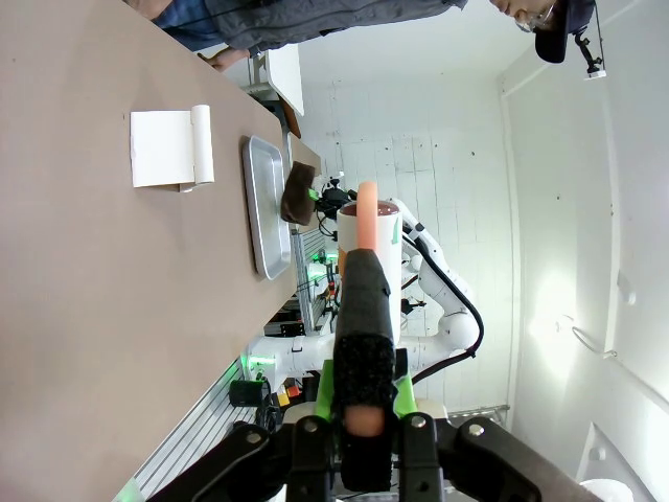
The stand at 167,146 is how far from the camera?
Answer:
Roughly 456 millimetres from the viewpoint.
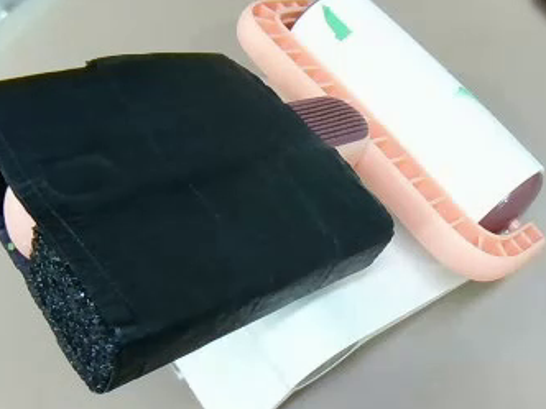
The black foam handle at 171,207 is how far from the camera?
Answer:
Roughly 124 millimetres from the viewpoint.
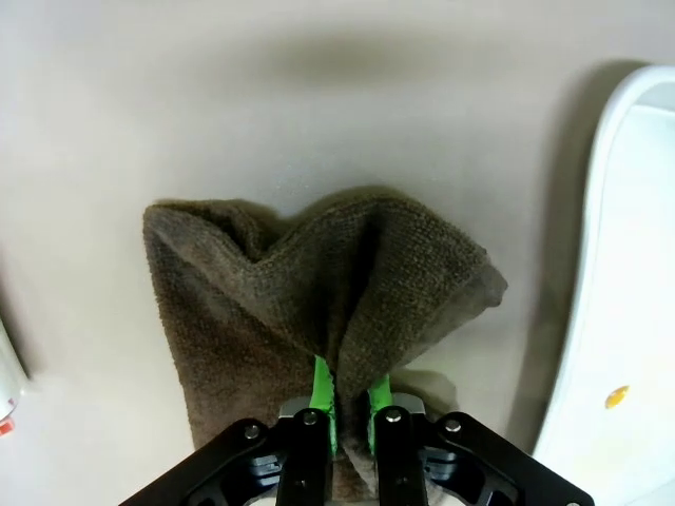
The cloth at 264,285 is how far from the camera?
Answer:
Roughly 123 millimetres from the viewpoint.
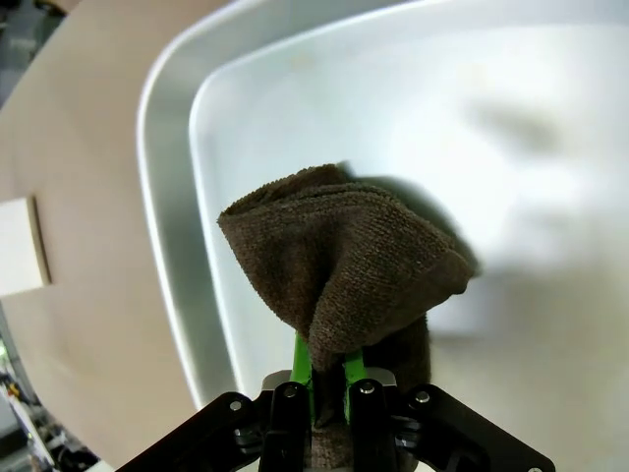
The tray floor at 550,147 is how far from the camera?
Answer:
Roughly 107 millimetres from the viewpoint.
